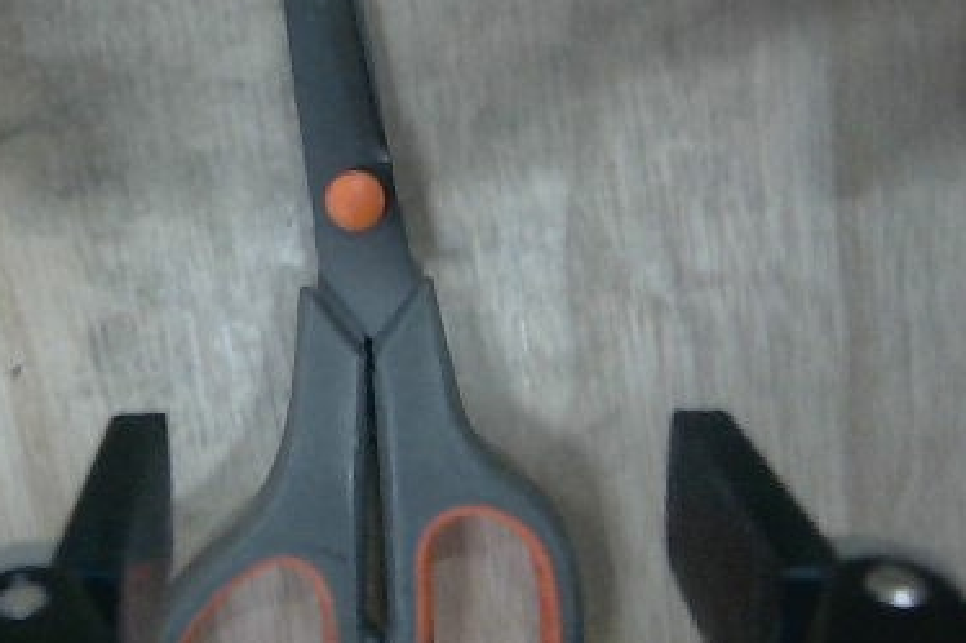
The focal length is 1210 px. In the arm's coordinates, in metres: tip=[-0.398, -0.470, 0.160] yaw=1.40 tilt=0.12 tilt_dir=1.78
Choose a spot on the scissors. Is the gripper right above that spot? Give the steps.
Scissors: pixel (375, 386)
Where the gripper would land: (382, 353)
Offset right in the picture ≈ -0.001 m
Offset up in the picture ≈ -0.006 m
Picture right, in the arm's axes = (cos(yaw), sin(yaw)) = (cos(1.40), sin(1.40)) = (0.170, 0.985)
Picture up, in the arm's axes = (-sin(yaw), cos(yaw)) = (-0.985, 0.170)
Move = offset right × picture right + offset up × picture up = -0.001 × (0.170, 0.985) + (-0.006) × (-0.985, 0.170) = (0.006, -0.002) m
New position = tip + move = (-0.398, -0.470) + (0.006, -0.002) = (-0.392, -0.472) m
Length of the move = √(0.006² + (-0.002)²) = 0.006 m
Lined up (within 0.02 m)? 0.006 < 0.02, so yes
